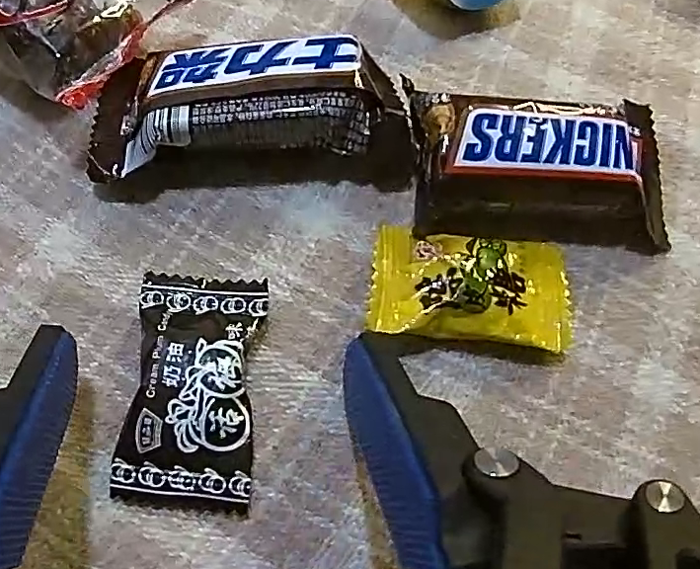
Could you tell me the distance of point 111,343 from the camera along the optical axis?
0.427 feet

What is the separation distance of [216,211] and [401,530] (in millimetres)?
91

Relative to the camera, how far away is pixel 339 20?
6.93 inches

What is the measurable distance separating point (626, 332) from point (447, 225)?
0.174 feet

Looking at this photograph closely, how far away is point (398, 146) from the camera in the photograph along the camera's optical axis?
0.148 meters

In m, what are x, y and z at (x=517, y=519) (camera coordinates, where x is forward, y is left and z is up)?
(0.075, -0.023, -0.031)

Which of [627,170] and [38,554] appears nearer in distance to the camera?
[38,554]

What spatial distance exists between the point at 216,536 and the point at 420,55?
0.458 feet

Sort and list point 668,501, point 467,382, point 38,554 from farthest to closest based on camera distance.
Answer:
1. point 467,382
2. point 38,554
3. point 668,501

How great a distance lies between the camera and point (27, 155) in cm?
14.9

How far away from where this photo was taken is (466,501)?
0.081 m

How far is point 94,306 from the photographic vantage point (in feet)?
0.437

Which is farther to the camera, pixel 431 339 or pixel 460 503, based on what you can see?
pixel 431 339

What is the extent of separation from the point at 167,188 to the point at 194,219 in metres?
0.012

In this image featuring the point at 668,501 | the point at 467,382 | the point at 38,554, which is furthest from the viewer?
the point at 467,382

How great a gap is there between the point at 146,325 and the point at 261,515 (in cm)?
4.8

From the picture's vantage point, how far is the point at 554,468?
12.6cm

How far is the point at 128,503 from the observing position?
0.378 ft

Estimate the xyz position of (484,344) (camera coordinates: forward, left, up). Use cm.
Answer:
(13.7, -3.1, -1.4)

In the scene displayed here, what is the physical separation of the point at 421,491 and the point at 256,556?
49 millimetres

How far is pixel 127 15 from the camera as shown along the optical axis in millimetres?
149

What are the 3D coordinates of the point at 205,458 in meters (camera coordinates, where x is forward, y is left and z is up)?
(0.116, 0.027, -0.035)

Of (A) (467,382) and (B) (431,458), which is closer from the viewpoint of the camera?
(B) (431,458)
